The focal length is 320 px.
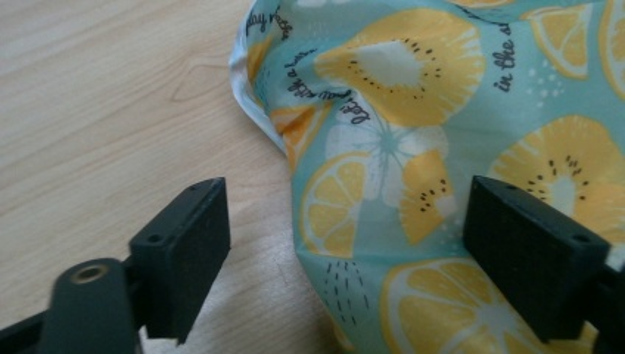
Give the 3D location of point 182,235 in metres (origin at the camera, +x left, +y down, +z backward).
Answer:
(0.028, 0.012, -0.068)

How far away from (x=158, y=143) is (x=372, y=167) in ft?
0.287

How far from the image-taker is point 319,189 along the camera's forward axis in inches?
3.80

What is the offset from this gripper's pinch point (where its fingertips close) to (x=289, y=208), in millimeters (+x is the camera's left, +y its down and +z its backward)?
(18, 4, -6)

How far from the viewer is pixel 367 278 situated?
0.279 ft

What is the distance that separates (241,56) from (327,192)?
2.41 inches

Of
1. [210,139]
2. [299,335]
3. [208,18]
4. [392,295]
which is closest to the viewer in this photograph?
[392,295]

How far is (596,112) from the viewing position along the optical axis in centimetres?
12.1

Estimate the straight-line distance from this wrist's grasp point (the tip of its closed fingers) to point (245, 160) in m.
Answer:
0.041

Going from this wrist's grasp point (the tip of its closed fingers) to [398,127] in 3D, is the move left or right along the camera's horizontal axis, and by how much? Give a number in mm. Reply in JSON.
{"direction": "right", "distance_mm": 20}

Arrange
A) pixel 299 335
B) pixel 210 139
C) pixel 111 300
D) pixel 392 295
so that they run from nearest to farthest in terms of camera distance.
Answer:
pixel 111 300, pixel 392 295, pixel 299 335, pixel 210 139

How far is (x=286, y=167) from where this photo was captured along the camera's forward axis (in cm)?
12.1

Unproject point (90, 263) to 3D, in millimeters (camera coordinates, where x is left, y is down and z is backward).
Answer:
(44, 17, -64)

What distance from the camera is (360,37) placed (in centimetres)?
13.2

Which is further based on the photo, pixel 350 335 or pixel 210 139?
pixel 210 139

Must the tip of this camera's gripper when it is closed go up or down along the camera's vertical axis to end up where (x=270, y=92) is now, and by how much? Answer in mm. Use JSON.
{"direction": "up", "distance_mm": 38}

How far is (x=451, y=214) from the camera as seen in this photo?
0.321ft

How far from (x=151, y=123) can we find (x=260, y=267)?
0.250 feet

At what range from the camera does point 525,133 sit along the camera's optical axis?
10.9cm

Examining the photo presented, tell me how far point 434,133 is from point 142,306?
0.335 feet

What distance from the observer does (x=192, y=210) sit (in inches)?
2.97

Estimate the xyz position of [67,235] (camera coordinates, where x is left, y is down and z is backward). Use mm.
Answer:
(90, 21, -116)

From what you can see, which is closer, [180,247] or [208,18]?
[180,247]

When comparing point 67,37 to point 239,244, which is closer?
point 239,244

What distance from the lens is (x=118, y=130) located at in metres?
0.132
